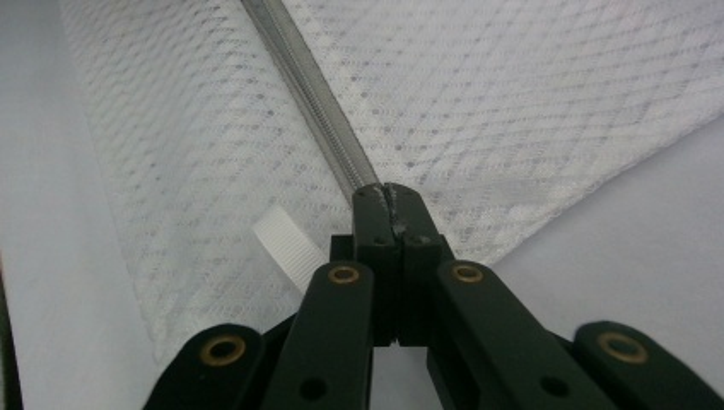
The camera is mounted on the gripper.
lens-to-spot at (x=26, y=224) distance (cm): 14.0
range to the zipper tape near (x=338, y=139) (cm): 10.8
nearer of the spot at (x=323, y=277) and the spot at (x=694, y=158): spot at (x=323, y=277)
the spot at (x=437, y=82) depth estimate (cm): 13.1
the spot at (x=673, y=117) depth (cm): 11.0
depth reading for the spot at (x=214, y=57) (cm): 13.8
